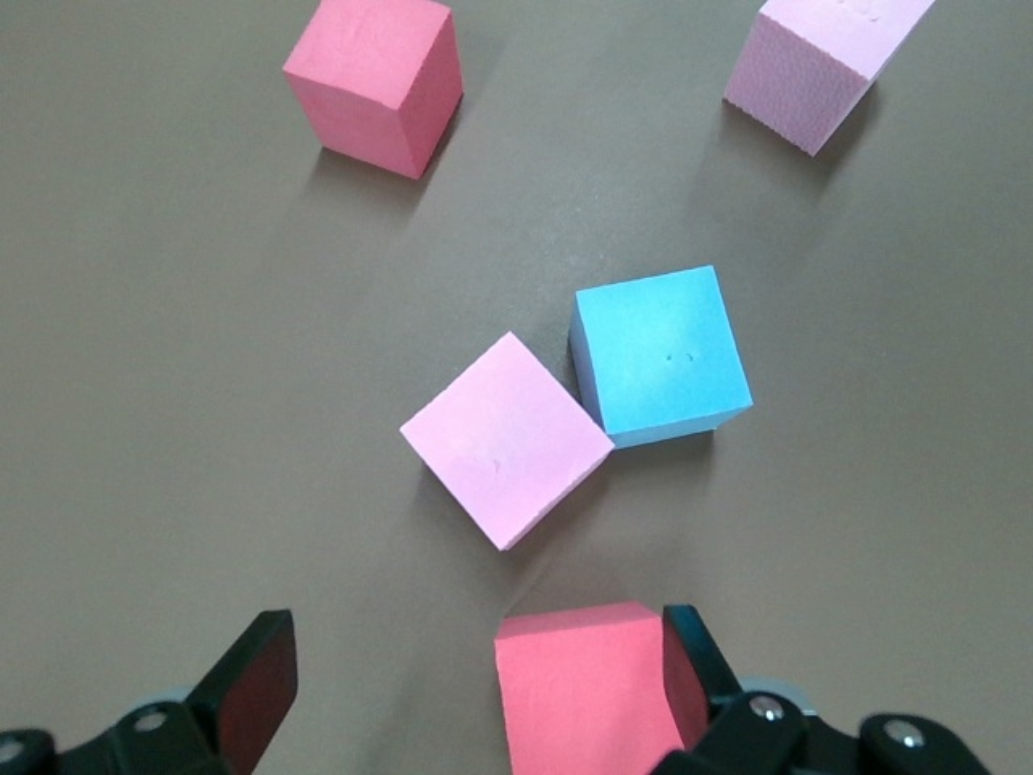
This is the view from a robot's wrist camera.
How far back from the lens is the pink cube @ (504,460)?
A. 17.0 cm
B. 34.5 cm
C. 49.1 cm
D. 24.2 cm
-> D.
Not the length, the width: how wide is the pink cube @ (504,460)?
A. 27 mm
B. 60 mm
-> B.
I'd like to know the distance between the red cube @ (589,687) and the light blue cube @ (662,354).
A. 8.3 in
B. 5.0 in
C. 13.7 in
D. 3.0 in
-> B.
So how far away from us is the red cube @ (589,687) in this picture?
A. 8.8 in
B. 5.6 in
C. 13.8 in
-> A.
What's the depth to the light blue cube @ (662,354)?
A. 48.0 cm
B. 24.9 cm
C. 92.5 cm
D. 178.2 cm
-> B.
